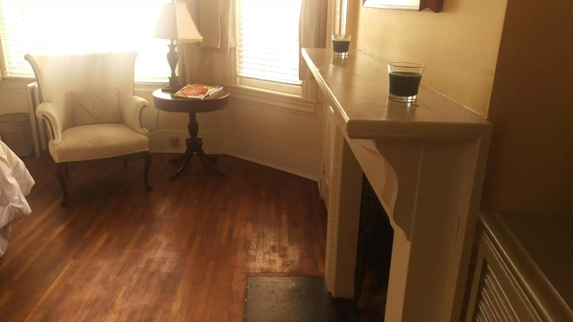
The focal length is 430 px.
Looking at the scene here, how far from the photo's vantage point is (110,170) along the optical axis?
12.0ft

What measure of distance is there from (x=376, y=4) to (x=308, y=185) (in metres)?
2.03

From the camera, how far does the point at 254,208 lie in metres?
3.07

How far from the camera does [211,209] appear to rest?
9.95ft

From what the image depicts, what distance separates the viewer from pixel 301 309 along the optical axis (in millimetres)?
2057

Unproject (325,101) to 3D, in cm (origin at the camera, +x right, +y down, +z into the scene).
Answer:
(29, -44, 319)

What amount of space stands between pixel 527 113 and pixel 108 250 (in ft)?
7.68

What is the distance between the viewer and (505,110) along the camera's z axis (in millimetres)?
789

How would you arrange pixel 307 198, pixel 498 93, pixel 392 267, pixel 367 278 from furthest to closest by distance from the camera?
pixel 307 198
pixel 367 278
pixel 392 267
pixel 498 93

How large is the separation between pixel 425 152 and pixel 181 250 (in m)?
1.96

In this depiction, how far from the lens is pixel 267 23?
11.3 ft

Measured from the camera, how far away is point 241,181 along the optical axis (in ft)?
11.5

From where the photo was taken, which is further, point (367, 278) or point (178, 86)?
point (178, 86)

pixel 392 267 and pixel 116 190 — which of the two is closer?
pixel 392 267

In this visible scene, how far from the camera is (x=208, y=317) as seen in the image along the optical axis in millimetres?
1992

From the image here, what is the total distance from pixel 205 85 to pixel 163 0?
2.85 ft

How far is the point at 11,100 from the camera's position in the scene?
393cm

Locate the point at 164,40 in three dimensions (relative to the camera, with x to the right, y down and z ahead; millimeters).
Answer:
(-1075, -1058, 3795)

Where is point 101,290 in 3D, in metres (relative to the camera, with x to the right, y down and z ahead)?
(-0.92, 0.65, 2.16)

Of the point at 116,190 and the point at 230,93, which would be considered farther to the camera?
the point at 230,93

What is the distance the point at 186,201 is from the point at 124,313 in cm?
122

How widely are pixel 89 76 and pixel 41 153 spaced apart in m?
1.01

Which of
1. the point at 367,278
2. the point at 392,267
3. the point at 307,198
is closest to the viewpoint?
the point at 392,267
